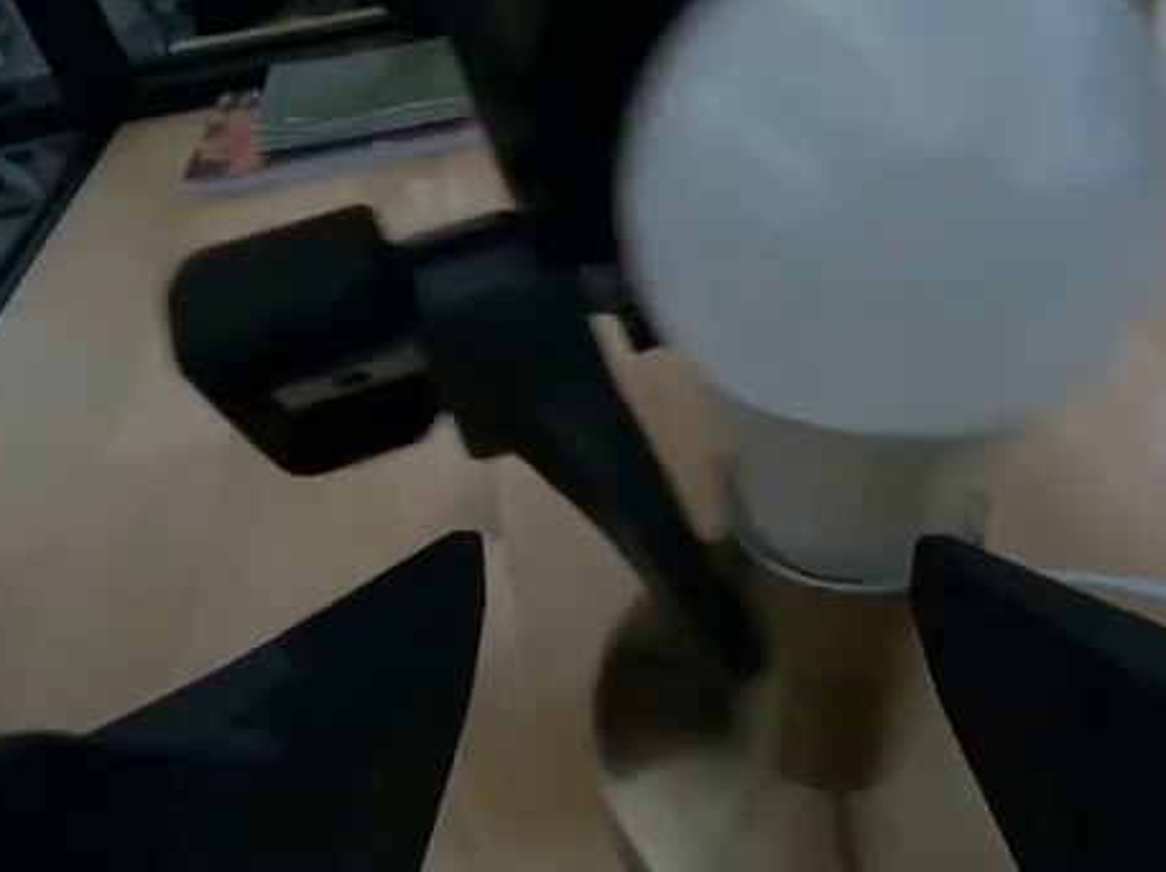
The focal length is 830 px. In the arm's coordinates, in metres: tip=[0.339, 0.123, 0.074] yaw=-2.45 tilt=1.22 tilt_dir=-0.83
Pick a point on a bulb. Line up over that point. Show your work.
Bulb: pixel (904, 174)
Where the gripper would land: (737, 826)
Gap right in the picture ≈ 0.023 m
Gap up in the picture ≈ 0.008 m
Picture right, in the arm's axes = (cos(yaw), sin(yaw)) = (cos(-2.45), sin(-2.45)) = (-0.770, -0.638)
Picture up, in the arm's axes = (-sin(yaw), cos(yaw)) = (0.638, -0.770)
Move = gap right × picture right + gap up × picture up = 0.023 × (-0.770, -0.638) + 0.008 × (0.638, -0.770) = (-0.013, -0.021) m
Goal = tip + move = (0.339, 0.123) + (-0.013, -0.021) = (0.326, 0.102) m
Length of the move = √((-0.013)² + (-0.021)²) = 0.025 m
Lined up to begin with (within 0.02 m)? 0.025 ≥ 0.02, so no
